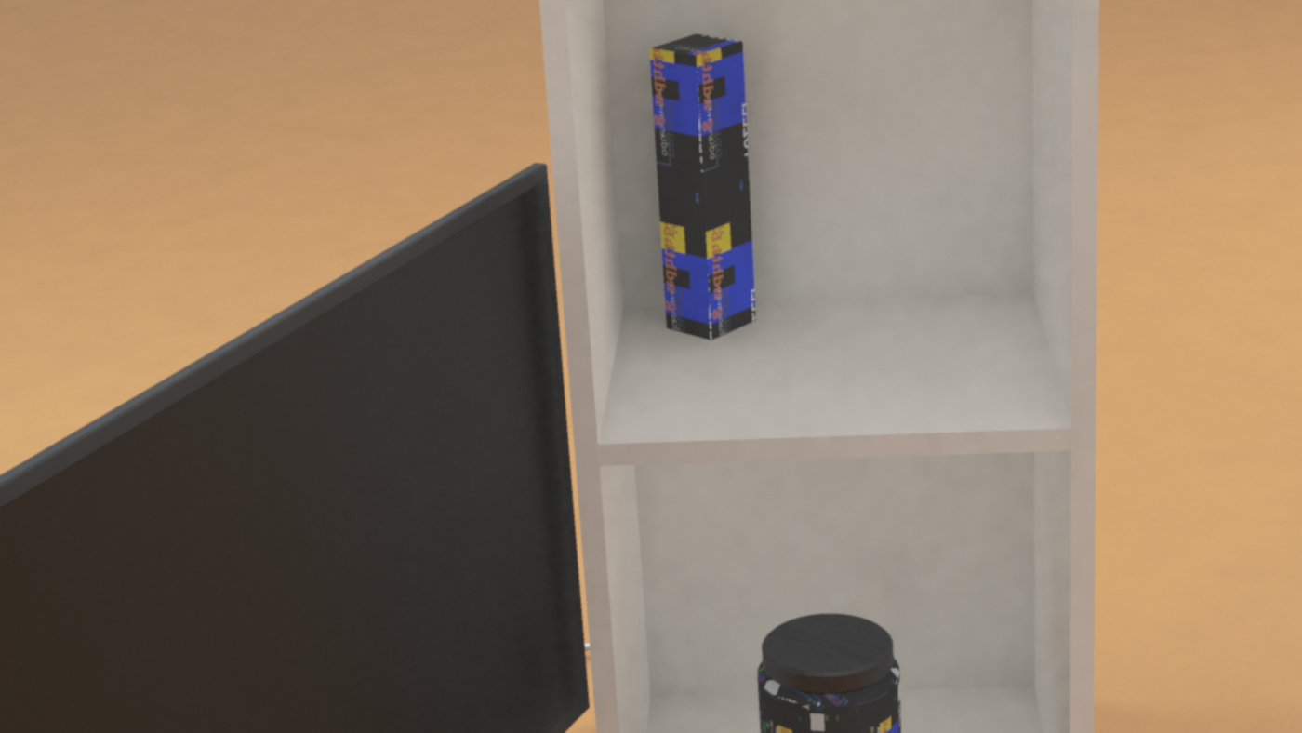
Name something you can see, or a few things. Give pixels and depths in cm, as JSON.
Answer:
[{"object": "box", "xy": [703, 184], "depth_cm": 148.0}]

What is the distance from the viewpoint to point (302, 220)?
2.829m

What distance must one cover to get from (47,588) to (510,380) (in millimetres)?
385

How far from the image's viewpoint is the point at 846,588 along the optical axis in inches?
64.99

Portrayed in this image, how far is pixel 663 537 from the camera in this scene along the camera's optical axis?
5.394ft

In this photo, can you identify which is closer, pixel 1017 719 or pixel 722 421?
pixel 722 421

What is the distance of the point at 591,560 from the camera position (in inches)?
55.15

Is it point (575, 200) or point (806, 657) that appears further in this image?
point (806, 657)

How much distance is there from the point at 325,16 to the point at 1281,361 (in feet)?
6.642

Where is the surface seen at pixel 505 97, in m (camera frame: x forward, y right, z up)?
(3.303, -0.199, 0.369)

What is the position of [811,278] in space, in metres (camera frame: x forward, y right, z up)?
(1.570, 0.105, 0.057)

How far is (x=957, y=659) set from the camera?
166.6 cm

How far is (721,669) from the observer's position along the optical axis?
1.679 meters

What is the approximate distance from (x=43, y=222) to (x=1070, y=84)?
6.093 ft

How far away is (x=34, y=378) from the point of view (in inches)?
94.26

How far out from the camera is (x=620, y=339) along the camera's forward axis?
5.023 feet

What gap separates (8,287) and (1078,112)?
1.665 metres

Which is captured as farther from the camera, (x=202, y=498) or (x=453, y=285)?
(x=453, y=285)
